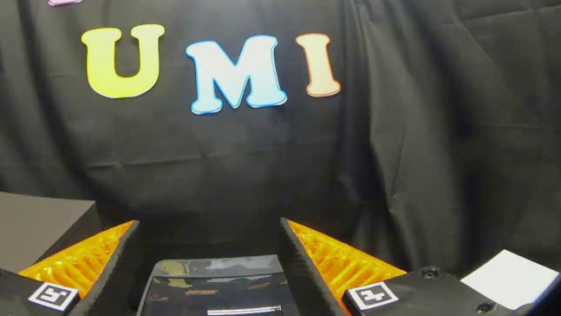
**Question:** I want to know how far the spot at (385, 134) is from the camera.
(A) 1.096 meters
(B) 2.360 meters
**Answer:** (A)

**Question:** Estimate depth: the spot at (18, 103).
(A) 0.423 meters
(B) 0.686 meters
**Answer:** (B)

**Question:** Depth reading at the spot at (163, 246)?
(A) 3.774 meters
(B) 1.976 meters
(C) 1.035 meters
(D) 7.208 meters
**Answer:** (C)

**Question:** Depth reading at the spot at (179, 112)?
(A) 1.579 meters
(B) 0.982 meters
**Answer:** (B)

**Question:** What's the distance from my viewpoint to the spot at (196, 9)?
(A) 2.398 meters
(B) 1.510 meters
(C) 0.951 meters
**Answer:** (C)

